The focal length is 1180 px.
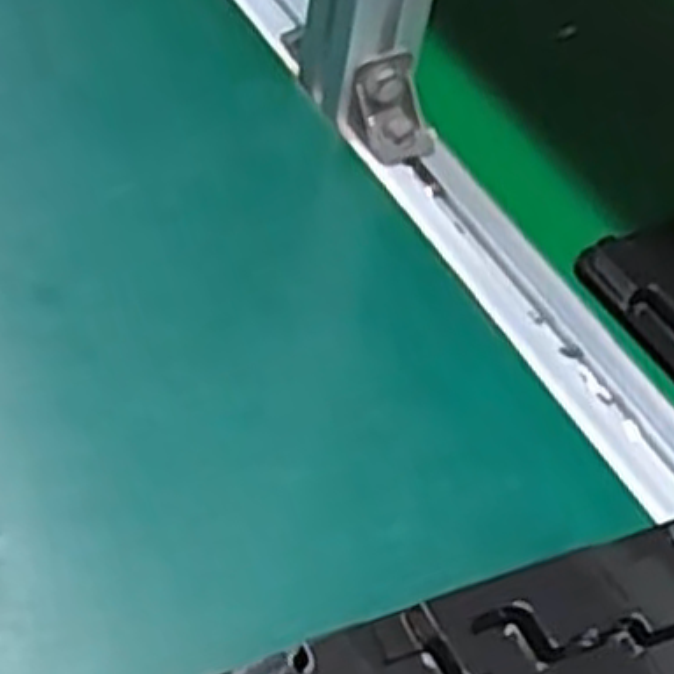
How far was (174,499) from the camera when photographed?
42.1cm

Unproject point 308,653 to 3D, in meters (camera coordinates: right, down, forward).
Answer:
(-0.008, 0.088, 0.326)

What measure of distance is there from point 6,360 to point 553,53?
0.346 meters

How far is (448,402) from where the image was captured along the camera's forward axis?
0.461m

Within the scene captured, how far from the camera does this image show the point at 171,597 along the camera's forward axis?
1.294ft

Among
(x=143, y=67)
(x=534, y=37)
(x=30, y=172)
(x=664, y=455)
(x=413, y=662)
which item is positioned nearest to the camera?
(x=413, y=662)

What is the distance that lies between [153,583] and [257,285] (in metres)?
0.149

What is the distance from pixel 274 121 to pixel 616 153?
8.58 inches

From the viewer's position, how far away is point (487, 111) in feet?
2.134

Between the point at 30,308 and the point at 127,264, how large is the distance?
0.046 metres

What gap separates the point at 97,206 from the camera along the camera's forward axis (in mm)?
513

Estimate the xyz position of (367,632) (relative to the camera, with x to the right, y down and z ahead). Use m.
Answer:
(0.009, 0.085, 0.338)

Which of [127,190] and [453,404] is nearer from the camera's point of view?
[453,404]

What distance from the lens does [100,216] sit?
0.509 m

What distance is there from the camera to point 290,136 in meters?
0.563

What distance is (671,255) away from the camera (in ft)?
1.704

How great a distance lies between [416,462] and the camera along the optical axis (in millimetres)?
440

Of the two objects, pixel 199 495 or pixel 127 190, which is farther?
pixel 127 190

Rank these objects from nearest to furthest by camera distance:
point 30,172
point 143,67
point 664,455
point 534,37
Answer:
point 664,455, point 30,172, point 143,67, point 534,37

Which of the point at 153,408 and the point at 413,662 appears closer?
the point at 413,662

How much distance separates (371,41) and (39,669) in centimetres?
31.7

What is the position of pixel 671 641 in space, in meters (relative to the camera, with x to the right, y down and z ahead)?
(0.094, 0.087, 0.348)

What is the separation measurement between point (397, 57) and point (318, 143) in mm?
50
